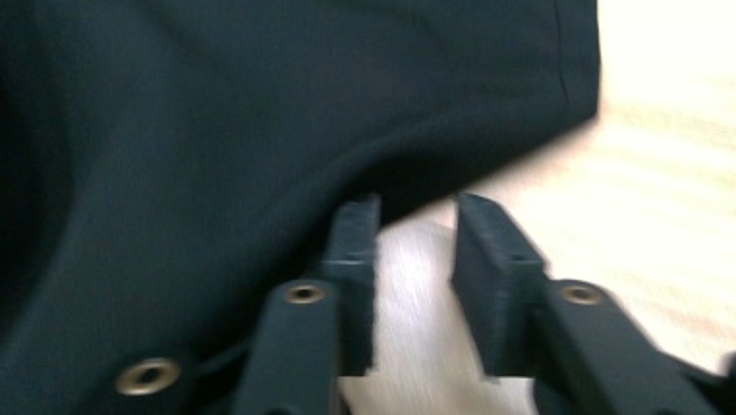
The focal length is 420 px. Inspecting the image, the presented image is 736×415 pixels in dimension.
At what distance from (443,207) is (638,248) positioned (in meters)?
0.064

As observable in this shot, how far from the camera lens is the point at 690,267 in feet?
0.409

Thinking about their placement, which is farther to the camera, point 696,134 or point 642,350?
point 696,134

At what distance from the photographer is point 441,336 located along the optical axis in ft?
0.362

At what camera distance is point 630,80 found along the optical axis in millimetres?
150

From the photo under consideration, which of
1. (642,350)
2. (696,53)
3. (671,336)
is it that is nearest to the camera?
(642,350)

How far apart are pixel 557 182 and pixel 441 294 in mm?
51

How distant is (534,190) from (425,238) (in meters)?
0.036

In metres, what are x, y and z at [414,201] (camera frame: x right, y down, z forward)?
(0.014, -0.002, 0.125)

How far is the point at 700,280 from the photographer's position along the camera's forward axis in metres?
0.123

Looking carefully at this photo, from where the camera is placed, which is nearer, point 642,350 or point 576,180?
point 642,350

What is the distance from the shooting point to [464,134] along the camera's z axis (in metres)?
0.125

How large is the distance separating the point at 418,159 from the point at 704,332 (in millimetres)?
93

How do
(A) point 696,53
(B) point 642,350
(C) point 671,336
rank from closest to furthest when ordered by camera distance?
(B) point 642,350
(C) point 671,336
(A) point 696,53

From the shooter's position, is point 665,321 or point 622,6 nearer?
point 665,321

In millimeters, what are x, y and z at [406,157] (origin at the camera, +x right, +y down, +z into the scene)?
(11, -14, 120)

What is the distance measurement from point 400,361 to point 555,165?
7.4cm

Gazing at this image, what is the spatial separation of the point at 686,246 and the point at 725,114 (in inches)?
2.18

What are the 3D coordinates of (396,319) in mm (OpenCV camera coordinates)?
(7, 28, 106)

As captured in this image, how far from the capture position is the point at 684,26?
0.159 m

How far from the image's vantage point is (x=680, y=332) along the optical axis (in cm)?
11.2

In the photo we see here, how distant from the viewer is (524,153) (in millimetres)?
128

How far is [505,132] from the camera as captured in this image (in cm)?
12.7
